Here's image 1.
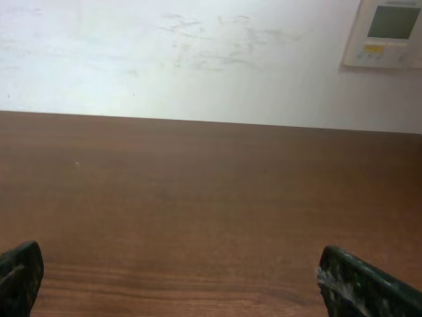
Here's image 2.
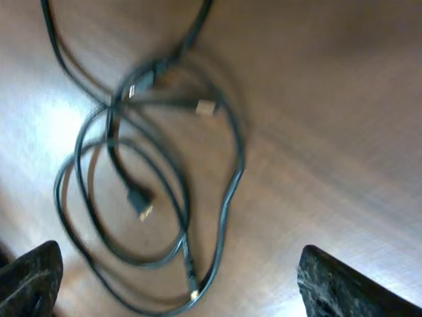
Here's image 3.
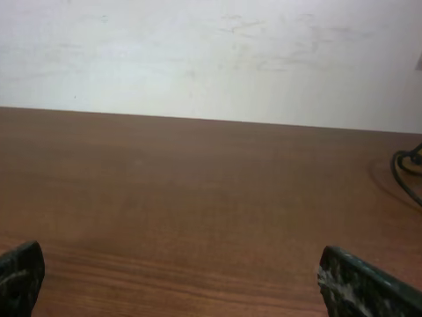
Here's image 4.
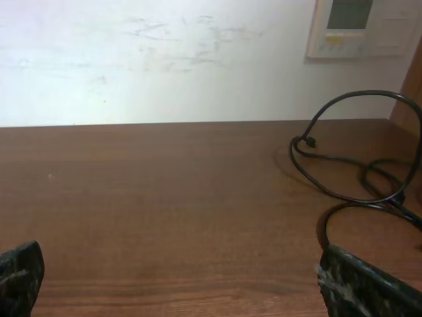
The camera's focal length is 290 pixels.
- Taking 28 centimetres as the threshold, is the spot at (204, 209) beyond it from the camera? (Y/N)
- Y.
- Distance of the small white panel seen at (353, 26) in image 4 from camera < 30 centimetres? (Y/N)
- N.
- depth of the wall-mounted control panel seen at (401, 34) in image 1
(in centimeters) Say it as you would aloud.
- Fifty-seven centimetres.
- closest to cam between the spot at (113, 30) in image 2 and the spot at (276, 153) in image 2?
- The spot at (276, 153) in image 2.
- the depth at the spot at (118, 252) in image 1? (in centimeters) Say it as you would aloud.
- Thirty centimetres.
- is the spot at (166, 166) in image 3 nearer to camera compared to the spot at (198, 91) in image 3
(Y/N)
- Y.
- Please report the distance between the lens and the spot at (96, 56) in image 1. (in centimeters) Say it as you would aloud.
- Fifty-four centimetres.
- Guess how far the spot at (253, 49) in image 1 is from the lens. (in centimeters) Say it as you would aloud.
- Fifty-seven centimetres.
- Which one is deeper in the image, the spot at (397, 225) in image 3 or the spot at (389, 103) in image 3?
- The spot at (389, 103) in image 3.
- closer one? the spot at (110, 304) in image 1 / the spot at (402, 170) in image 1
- The spot at (110, 304) in image 1.
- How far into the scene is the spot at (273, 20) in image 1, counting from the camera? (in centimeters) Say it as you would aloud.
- Fifty-four centimetres.
